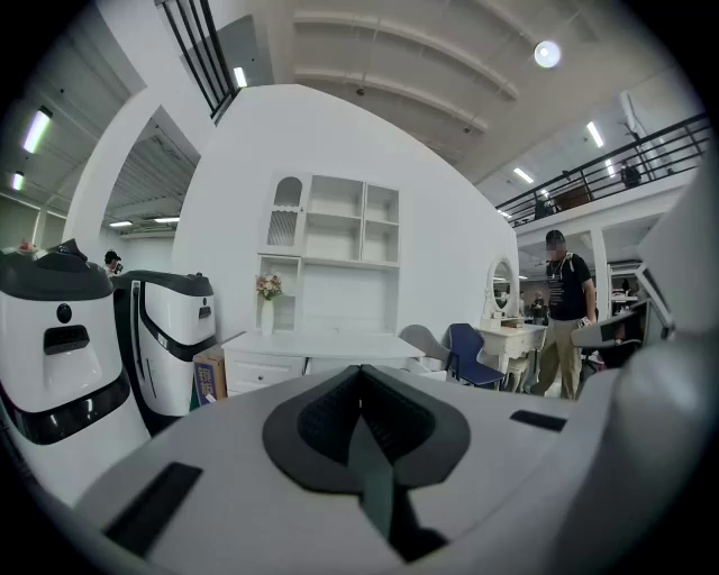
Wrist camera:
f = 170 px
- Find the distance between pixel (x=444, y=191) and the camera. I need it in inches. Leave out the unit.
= 63.6
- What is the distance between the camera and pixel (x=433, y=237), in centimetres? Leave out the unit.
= 155.2
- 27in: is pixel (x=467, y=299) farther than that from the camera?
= yes
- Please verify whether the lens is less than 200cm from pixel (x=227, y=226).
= yes
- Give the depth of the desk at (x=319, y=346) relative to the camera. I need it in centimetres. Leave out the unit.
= 83.7
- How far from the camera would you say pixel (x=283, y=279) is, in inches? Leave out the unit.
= 50.4
